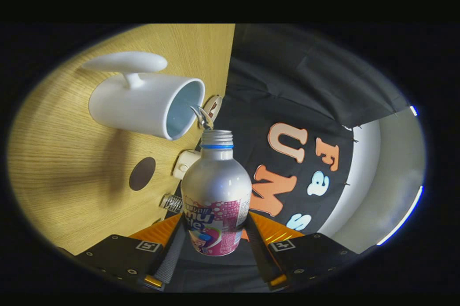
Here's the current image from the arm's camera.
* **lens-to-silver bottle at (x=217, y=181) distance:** 107 millimeters.
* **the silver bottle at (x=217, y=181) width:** 60 millimeters.
